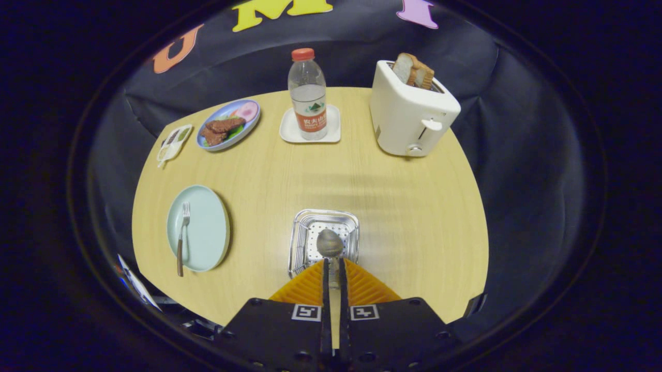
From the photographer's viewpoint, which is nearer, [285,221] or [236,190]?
[285,221]

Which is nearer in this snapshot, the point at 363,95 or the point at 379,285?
the point at 379,285

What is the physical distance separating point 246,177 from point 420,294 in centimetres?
44.6

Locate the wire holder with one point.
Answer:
[300,232]

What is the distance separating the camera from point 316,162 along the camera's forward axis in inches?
13.17

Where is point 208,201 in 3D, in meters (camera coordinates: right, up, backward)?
(-0.278, -0.028, -0.284)

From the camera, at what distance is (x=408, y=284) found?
0.765 feet

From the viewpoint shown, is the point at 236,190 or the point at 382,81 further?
the point at 236,190

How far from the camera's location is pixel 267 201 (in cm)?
30.0

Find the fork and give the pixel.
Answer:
[180, 251]

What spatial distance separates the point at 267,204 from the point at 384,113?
0.29m

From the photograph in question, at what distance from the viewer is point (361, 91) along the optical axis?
0.44 meters

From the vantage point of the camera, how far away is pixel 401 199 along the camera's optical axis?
11.86 inches

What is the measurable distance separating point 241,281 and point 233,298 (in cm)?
5.7

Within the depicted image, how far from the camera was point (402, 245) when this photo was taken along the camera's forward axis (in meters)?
0.27

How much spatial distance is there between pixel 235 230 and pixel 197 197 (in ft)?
0.48

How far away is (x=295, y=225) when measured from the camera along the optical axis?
28.1 centimetres

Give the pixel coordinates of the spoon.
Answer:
(330, 243)

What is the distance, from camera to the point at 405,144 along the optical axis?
28.7 centimetres

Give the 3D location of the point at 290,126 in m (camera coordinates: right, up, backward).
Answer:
(-0.110, 0.179, -0.371)

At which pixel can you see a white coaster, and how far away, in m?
(289, 129), 0.366 m

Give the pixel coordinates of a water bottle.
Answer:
[307,93]

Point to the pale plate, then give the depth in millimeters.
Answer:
[207, 227], 262 millimeters
